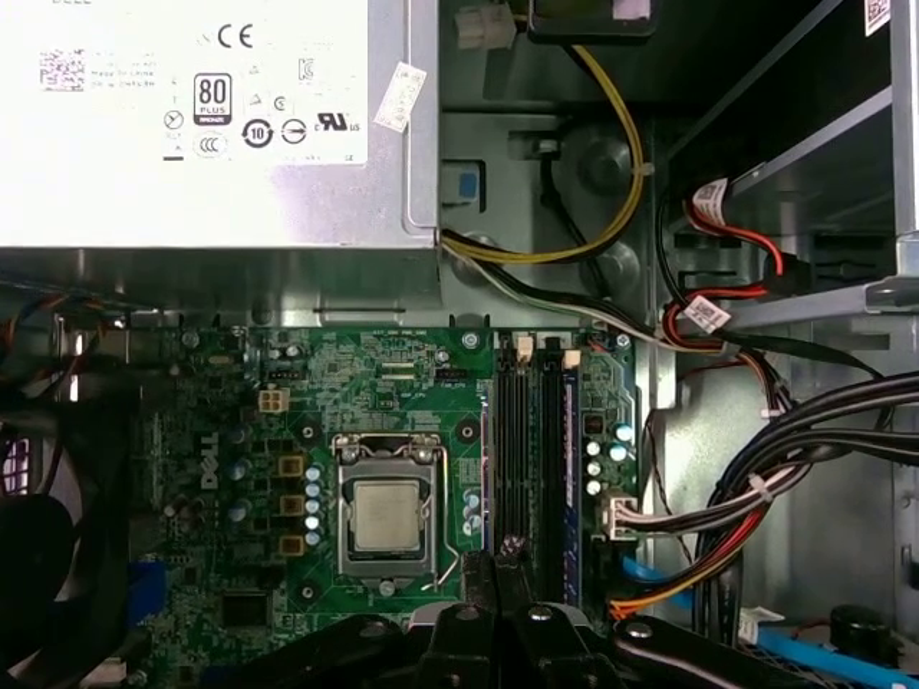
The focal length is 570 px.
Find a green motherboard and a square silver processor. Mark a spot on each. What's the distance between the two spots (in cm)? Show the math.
Green motherboard: pixel (323, 467), depth ≈ 26.6 cm
Square silver processor: pixel (388, 524), depth ≈ 26.2 cm
Gap in the image plane ≈ 4.0 cm
Depth gap = 26.6 - 26.2 = 0.4 cm
Straight-line distance = √(gap in the image plane² + depth gap²) = √(4.0² + 0.4²) = 4.0 cm
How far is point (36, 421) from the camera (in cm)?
19.0
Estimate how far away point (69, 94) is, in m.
0.13
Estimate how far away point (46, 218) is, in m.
0.13
